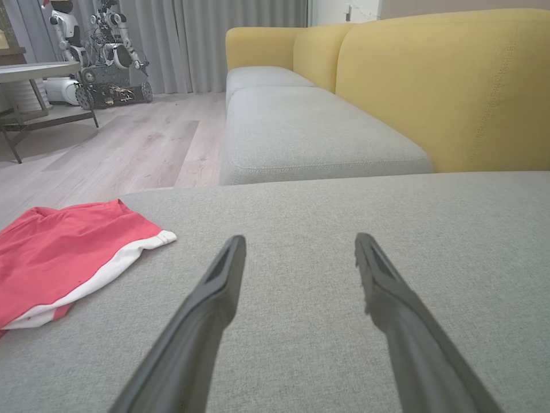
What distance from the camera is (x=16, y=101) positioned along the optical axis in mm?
2625

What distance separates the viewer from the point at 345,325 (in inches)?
9.54

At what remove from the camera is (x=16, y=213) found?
116.9 cm

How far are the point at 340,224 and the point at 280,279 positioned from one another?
4.89 inches

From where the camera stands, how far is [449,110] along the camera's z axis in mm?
706

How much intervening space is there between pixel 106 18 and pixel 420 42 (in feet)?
10.31

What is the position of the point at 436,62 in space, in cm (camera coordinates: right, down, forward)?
(45.0, -40.5, 75.2)

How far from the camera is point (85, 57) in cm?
302.9

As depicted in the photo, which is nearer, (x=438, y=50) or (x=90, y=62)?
(x=438, y=50)

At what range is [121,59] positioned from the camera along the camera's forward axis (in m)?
2.94

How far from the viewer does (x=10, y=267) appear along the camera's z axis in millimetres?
312

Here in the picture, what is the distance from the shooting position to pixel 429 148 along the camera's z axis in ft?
2.60

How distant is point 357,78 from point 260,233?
1195 millimetres

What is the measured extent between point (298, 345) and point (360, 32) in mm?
1457

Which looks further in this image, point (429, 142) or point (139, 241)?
point (429, 142)

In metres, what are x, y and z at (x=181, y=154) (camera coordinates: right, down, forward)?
(-0.549, -0.305, 1.712)

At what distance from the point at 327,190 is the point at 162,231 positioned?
0.26 m

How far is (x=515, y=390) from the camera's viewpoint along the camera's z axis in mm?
188

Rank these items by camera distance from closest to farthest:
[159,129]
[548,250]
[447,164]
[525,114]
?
1. [548,250]
2. [525,114]
3. [447,164]
4. [159,129]

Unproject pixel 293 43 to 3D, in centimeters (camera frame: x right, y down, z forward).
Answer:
(16.9, -149.2, 260.3)

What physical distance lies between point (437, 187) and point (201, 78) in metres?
3.63

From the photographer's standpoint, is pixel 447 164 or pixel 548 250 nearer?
pixel 548 250

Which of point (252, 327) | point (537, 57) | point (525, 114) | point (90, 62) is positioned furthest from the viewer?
point (90, 62)
